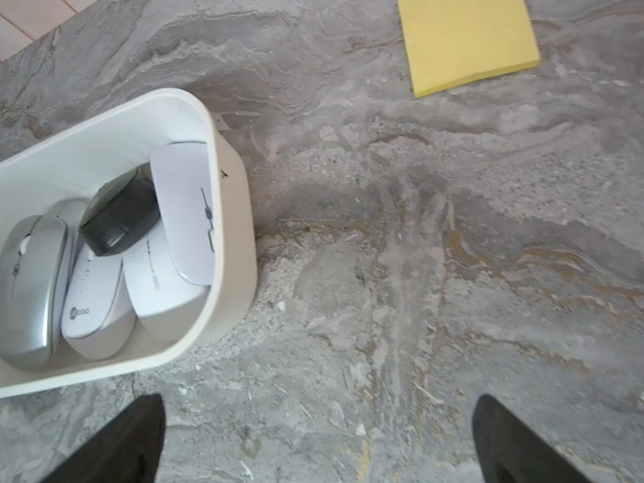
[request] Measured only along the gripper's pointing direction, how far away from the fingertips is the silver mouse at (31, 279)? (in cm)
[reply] about 15.3 centimetres
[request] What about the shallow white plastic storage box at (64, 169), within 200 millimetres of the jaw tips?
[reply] no
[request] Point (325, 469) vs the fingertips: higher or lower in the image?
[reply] lower
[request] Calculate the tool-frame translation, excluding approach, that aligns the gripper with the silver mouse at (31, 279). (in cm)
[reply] left 23.0 centimetres, then down 6.8 centimetres
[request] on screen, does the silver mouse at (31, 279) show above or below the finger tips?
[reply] above
